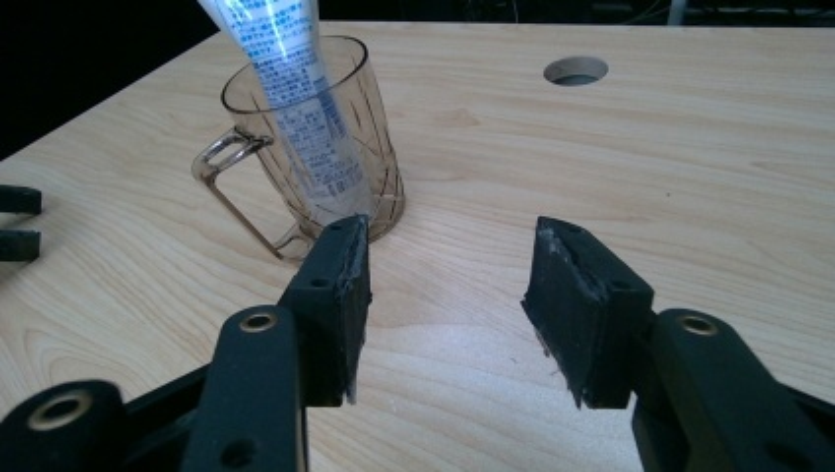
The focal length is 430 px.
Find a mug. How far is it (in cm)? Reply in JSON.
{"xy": [262, 138], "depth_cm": 20.6}
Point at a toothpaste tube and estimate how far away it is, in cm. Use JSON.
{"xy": [270, 26], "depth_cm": 19.5}
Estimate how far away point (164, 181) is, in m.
0.371
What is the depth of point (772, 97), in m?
0.276
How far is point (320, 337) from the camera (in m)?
0.074
